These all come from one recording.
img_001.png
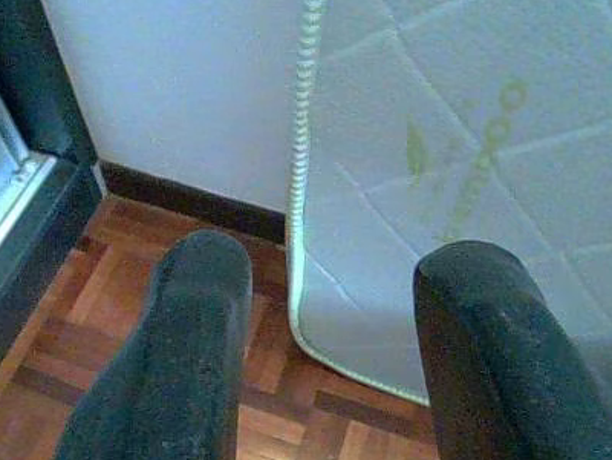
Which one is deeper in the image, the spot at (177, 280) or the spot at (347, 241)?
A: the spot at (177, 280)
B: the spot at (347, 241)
B
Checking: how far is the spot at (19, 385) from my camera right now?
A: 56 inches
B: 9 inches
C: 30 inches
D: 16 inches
C
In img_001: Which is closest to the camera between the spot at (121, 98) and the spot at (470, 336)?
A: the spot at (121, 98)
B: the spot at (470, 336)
B
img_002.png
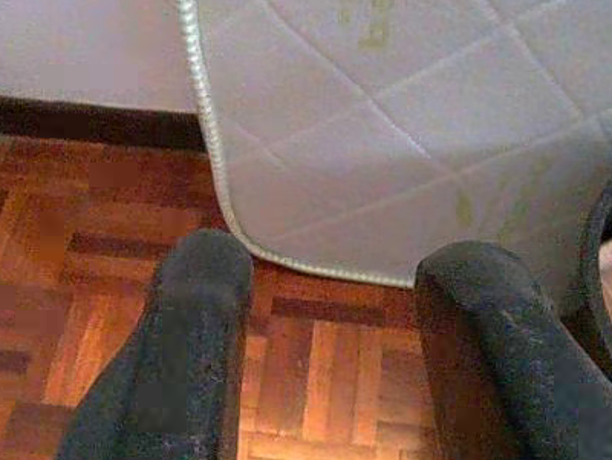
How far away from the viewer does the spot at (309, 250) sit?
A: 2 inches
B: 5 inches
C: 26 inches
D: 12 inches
C
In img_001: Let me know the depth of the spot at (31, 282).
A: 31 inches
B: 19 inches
A
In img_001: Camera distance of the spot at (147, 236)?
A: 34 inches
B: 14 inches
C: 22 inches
A
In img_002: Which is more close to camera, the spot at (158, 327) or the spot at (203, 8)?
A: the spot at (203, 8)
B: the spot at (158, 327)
B
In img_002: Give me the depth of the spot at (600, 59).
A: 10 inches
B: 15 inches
B
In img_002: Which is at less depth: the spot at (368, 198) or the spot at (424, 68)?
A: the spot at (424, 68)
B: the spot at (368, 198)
A
